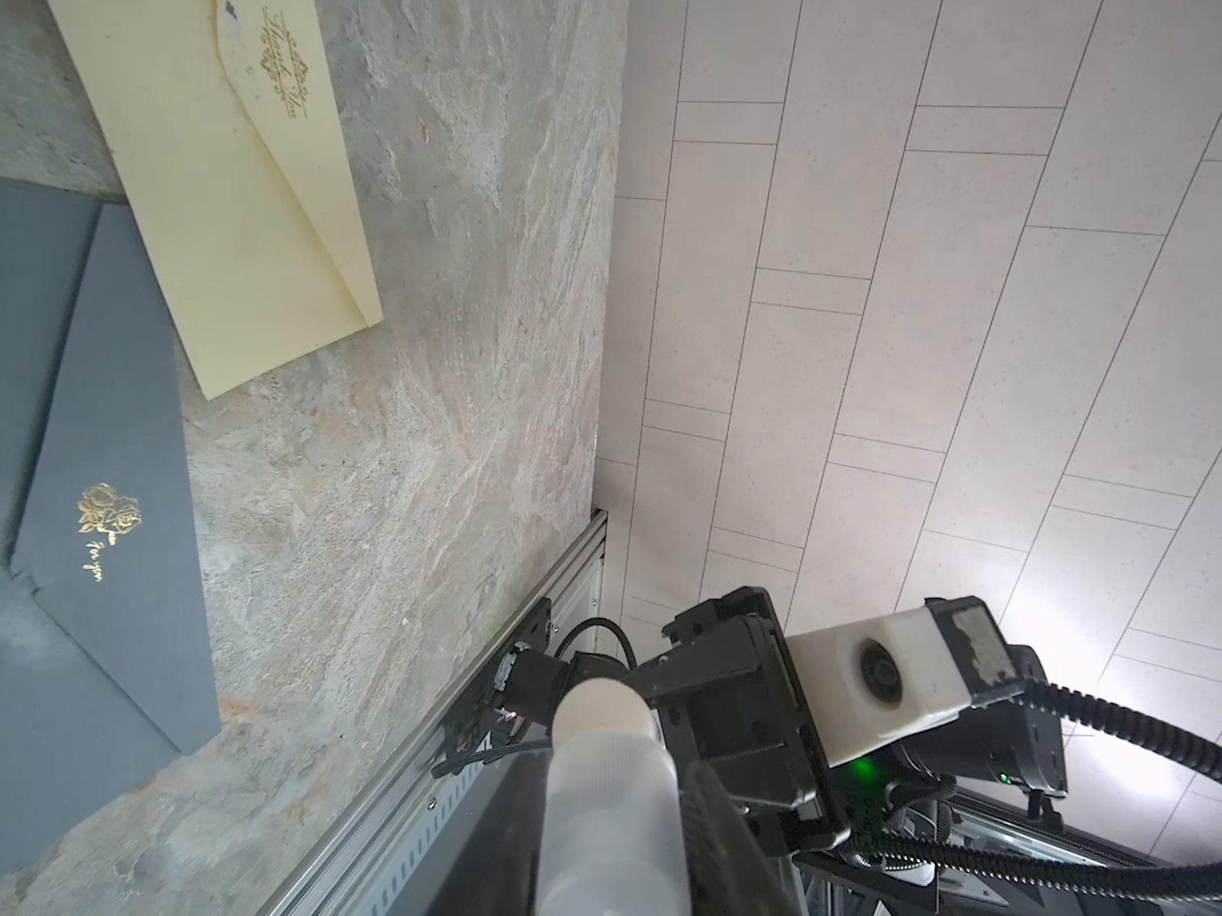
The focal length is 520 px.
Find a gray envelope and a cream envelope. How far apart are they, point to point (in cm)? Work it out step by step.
Gray envelope: pixel (46, 670), depth ≈ 18.8 cm
Cream envelope: pixel (202, 68), depth ≈ 19.7 cm
Difference across the image ≈ 21.5 cm
Depth difference = 19.7 - 18.8 = 0.9 cm
Total distance = √(difference across the image² + depth difference²) = √(21.5² + 0.9²) = 21.5 cm
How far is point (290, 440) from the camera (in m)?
0.270
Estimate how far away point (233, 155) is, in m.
0.213
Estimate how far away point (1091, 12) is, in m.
0.483
